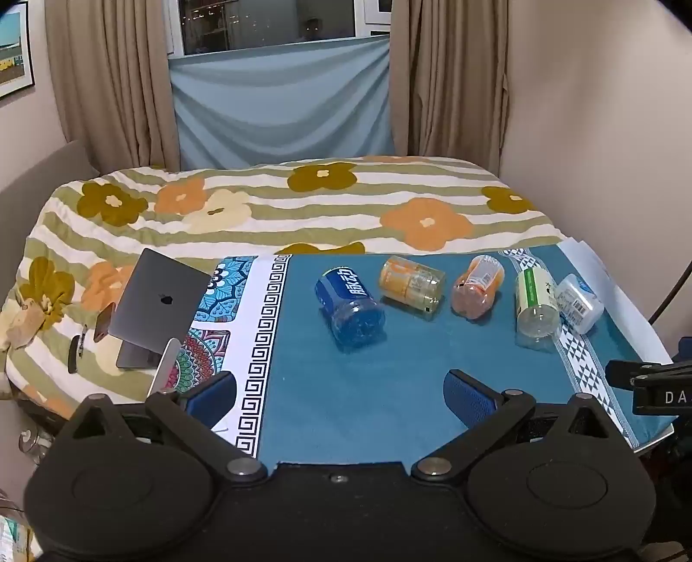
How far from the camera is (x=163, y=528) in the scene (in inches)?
1.56

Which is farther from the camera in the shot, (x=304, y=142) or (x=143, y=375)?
(x=304, y=142)

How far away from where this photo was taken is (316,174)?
116.9 centimetres

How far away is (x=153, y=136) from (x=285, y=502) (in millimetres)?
1727

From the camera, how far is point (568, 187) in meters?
0.92

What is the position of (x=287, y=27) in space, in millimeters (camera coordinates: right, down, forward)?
(-251, -1303, 1108)

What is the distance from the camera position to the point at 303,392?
14.11 inches

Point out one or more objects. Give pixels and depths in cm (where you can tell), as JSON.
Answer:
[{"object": "grey laptop", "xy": [158, 304], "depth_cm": 64.6}, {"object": "flowered quilt", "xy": [277, 207], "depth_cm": 102.7}, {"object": "black clamp", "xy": [649, 381]}]

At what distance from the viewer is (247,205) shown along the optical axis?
103.6cm

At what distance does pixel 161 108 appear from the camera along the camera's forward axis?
46.35 inches

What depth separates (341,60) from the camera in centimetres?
120.9

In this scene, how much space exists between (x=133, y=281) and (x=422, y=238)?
76.6 cm

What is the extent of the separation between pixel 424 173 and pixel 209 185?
0.85 metres

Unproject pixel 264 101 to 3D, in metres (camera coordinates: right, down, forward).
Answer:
(-0.364, -0.969, 1.317)

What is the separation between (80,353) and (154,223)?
58.8cm

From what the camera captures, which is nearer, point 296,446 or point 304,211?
point 296,446

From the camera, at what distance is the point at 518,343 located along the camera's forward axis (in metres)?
0.39

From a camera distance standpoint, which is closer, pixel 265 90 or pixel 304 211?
pixel 304 211
